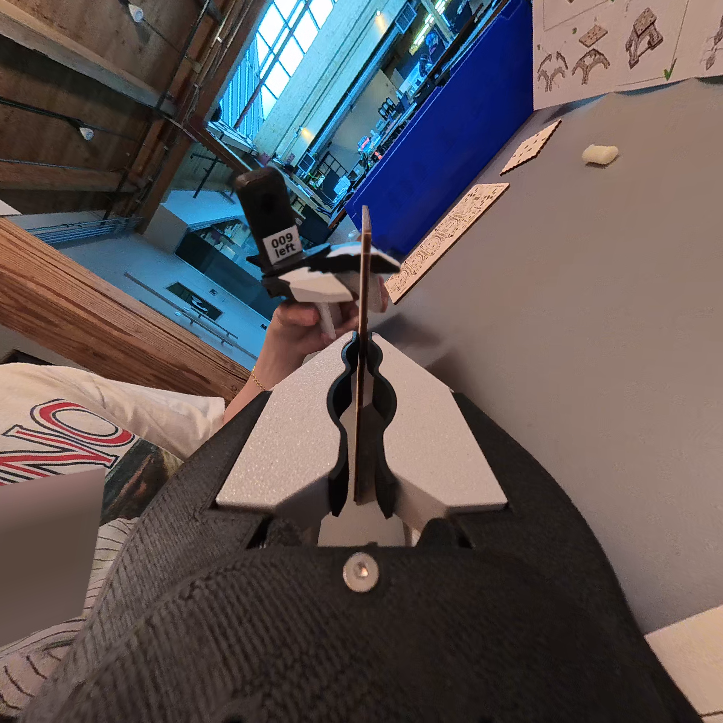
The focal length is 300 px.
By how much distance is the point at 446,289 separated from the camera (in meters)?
0.282

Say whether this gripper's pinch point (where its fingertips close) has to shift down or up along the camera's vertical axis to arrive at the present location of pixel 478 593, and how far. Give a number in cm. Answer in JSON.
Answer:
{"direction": "down", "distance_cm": 5.1}

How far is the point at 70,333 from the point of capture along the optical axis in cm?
78.9

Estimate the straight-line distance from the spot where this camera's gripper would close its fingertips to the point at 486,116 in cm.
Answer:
39.3

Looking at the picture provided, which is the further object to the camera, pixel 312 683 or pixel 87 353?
pixel 87 353

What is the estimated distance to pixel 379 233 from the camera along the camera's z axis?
421 mm

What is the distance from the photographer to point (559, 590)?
50mm

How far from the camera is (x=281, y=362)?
0.353 m

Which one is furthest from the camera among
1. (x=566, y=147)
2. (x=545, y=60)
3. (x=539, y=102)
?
(x=539, y=102)

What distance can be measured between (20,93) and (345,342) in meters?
4.538

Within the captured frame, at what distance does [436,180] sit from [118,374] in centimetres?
94.1

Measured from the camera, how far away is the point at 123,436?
343 mm

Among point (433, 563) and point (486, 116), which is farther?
point (486, 116)

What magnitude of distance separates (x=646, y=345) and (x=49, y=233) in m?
4.925

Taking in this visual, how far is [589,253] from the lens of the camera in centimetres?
17.1

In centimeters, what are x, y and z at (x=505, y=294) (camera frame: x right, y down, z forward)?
(9.9, -4.6, 20.8)

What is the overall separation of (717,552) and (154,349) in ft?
3.335

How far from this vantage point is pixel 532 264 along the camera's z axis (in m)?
0.204

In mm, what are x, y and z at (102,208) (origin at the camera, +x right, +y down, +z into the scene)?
(-3657, -2159, 4279)

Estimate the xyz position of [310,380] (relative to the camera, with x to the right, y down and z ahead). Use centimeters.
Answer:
(-1.7, 0.6, 9.9)

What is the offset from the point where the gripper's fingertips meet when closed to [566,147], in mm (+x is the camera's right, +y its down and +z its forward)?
(179, -173, 112)

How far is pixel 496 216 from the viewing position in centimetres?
29.0

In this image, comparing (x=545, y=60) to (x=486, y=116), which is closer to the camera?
(x=545, y=60)

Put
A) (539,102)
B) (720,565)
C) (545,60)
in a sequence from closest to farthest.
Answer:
1. (720,565)
2. (545,60)
3. (539,102)

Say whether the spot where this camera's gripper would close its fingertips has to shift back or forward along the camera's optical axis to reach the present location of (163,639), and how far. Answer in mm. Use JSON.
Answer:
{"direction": "back", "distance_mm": 110}

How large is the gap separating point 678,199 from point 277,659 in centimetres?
23.0
